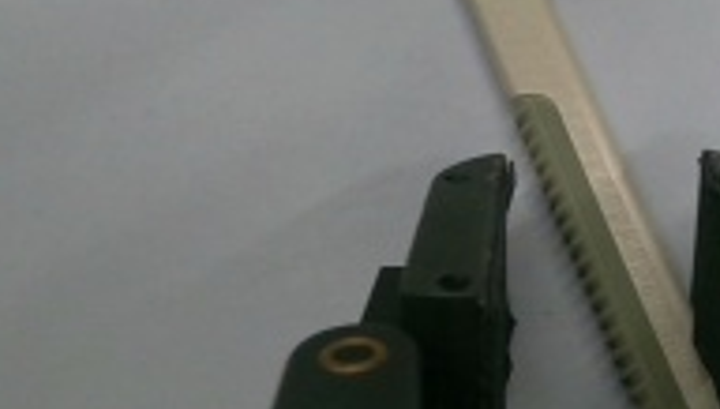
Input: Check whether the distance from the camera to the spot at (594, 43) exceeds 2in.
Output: yes
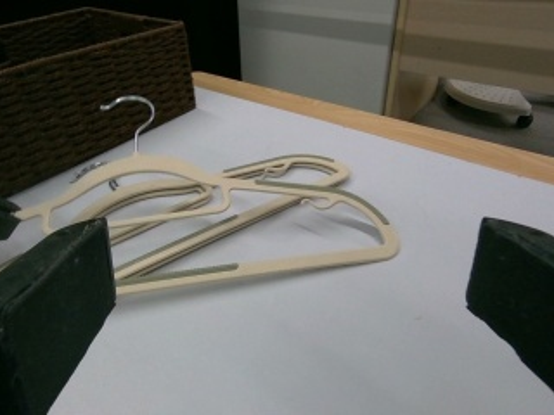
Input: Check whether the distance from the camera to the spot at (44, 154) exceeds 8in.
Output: yes
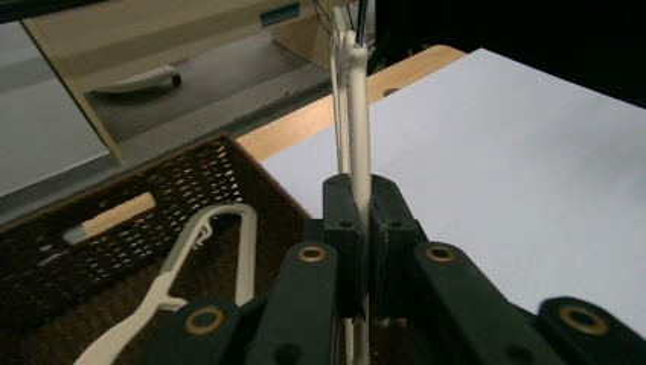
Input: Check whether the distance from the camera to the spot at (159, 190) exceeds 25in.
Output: no
